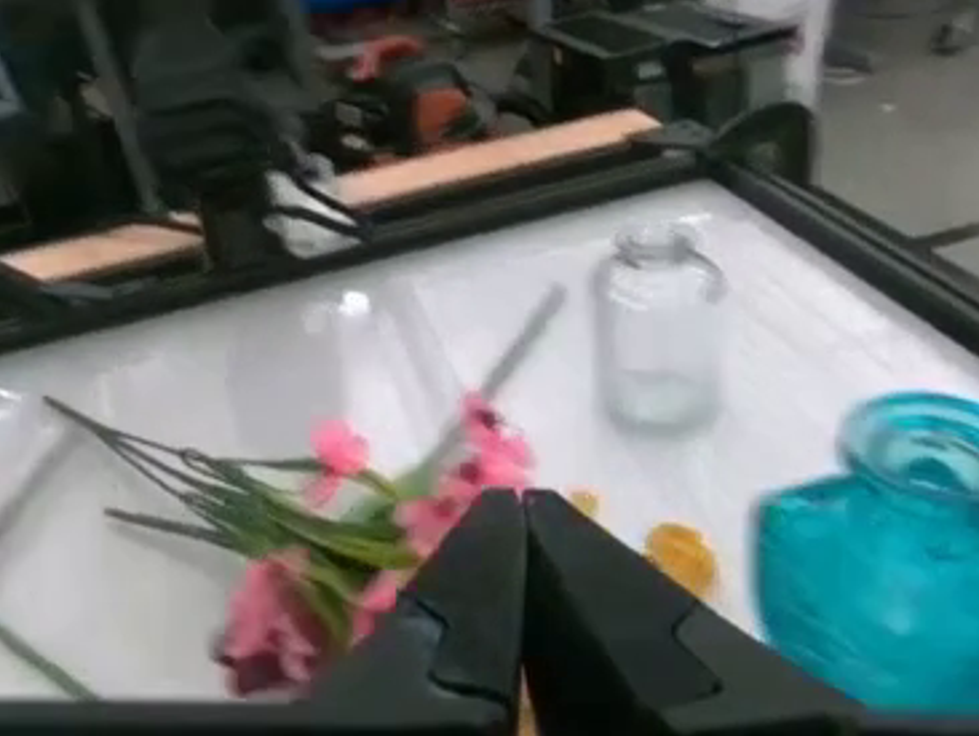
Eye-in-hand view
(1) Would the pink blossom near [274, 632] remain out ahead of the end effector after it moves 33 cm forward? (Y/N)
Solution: N
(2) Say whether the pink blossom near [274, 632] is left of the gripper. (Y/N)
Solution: Y
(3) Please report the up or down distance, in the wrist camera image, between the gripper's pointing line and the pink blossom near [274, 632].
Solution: In the gripper's frame, the pink blossom near [274, 632] sits relative to its pointing line, up or down, at 14.8 cm down.
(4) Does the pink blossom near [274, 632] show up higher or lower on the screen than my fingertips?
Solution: The pink blossom near [274, 632] is lower in the camera image.
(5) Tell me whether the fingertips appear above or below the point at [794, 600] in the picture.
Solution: In the picture, the fingertips are above the point at [794, 600].
